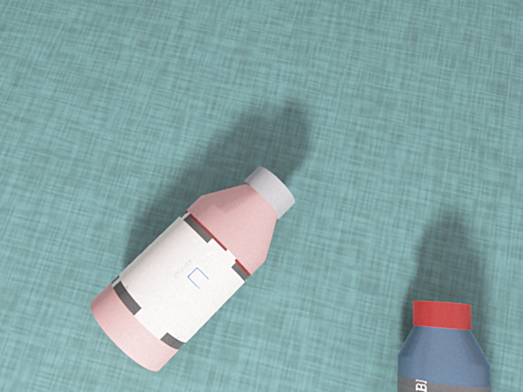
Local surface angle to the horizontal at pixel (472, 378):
15°
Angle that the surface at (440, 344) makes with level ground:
36°
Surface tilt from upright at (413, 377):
31°
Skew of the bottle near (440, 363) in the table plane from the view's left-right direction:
85°
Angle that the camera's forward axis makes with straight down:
14°
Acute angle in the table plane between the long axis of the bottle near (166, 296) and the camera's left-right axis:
46°
